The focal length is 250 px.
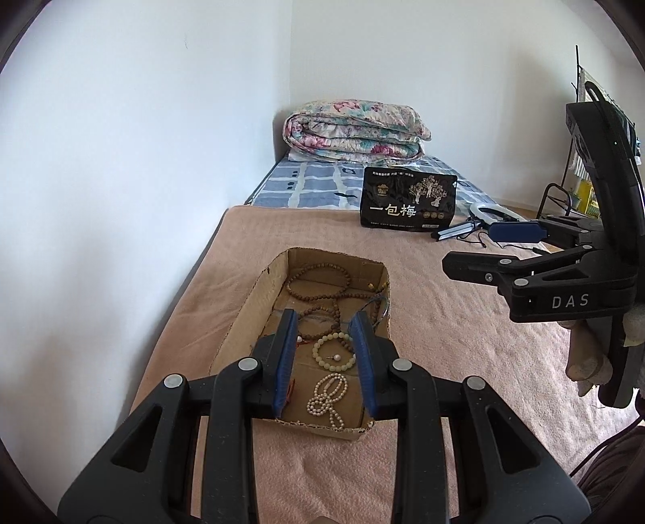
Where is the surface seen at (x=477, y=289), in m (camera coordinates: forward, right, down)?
(0.415, 0.302, 0.069)

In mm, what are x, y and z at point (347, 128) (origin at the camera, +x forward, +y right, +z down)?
(1093, 117, -606)

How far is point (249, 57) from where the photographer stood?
601 mm

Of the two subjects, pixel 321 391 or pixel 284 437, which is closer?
pixel 284 437

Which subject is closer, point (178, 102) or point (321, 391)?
point (321, 391)

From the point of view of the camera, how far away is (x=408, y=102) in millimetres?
1386

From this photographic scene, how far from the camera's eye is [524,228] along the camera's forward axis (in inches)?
6.35

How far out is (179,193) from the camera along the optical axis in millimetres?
394

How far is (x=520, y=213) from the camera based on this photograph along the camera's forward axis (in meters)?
1.643

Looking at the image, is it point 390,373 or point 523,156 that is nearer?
point 390,373

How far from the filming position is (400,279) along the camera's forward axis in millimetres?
442

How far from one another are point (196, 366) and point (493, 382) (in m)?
0.408

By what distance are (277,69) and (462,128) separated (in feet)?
4.380

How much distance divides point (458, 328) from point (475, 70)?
74.43 inches

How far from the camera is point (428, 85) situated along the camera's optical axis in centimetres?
129.9

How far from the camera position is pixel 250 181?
806 mm

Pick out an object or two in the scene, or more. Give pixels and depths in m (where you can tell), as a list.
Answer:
- shallow cardboard box (241, 327): 0.284 m
- cream bead bracelet (334, 355)
- pearl strand (329, 396)
- black printed pouch (407, 198): 0.554 m
- folded floral quilt (355, 129): 1.094 m
- long brown bead necklace (318, 282)

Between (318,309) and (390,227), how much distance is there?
0.324 metres
